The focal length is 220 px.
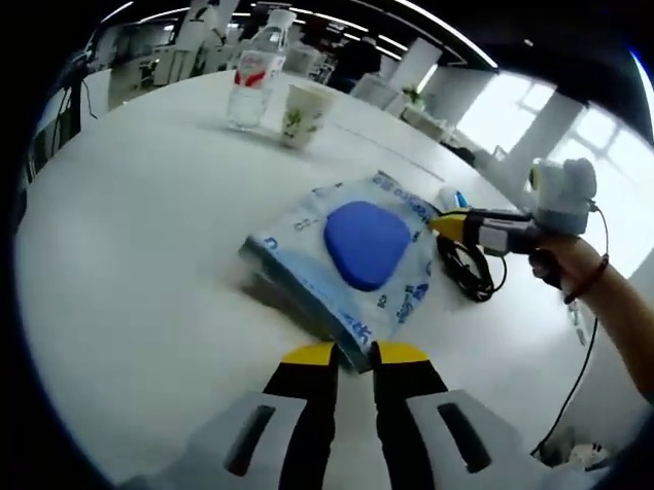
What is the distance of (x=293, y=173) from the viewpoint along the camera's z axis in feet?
0.75

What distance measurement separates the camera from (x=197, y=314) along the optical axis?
0.11 metres

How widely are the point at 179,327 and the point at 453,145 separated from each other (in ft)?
10.52

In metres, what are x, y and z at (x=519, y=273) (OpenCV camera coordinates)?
(0.419, 0.061, 0.338)

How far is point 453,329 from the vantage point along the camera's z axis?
0.17m

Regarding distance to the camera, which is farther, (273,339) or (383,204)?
(383,204)

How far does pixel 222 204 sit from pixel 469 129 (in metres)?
4.33

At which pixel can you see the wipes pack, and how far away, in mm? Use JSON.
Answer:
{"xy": [348, 259], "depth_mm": 162}

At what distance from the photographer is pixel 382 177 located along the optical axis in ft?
0.85

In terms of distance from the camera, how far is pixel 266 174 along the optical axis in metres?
0.21

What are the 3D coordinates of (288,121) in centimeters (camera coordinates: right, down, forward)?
(-5.1, -15.2, 23.9)

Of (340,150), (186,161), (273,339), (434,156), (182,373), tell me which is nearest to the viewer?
(182,373)

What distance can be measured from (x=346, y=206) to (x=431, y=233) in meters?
0.11

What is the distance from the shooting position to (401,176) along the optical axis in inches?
13.57

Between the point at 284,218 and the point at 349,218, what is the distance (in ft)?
0.20

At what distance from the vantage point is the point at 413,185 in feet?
1.12

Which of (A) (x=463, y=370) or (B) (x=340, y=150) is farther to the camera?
(B) (x=340, y=150)

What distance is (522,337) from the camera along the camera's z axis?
204mm
